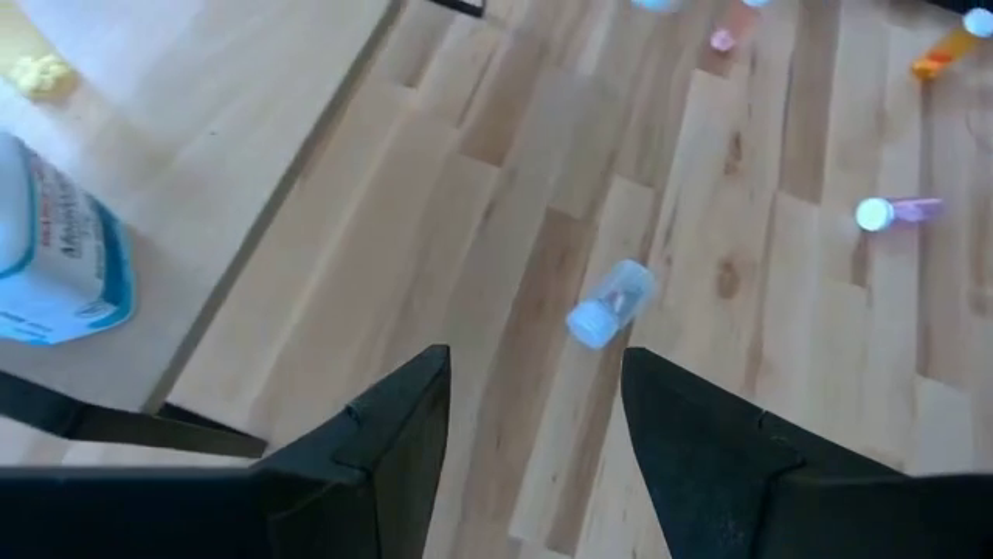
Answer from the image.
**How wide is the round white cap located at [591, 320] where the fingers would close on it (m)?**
0.031 meters wide.

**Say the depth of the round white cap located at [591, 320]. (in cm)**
Estimated at 33.8 centimeters.

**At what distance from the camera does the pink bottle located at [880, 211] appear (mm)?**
Somewhere near 406 millimeters.

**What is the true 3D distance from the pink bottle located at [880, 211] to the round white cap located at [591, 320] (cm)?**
Somewhere around 27.1 centimeters.

